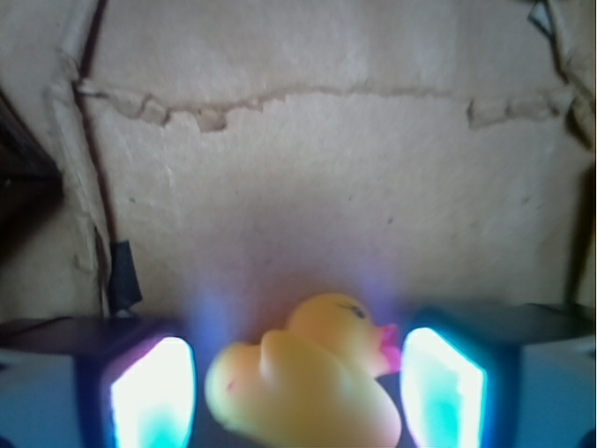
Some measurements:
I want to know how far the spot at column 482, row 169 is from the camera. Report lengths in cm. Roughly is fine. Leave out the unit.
7

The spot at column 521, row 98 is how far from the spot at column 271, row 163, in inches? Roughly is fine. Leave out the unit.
2

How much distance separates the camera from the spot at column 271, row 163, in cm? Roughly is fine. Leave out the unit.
7

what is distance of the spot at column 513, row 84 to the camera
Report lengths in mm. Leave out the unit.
65

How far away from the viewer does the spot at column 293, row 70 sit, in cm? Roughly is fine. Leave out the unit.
6

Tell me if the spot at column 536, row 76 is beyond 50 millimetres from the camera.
yes

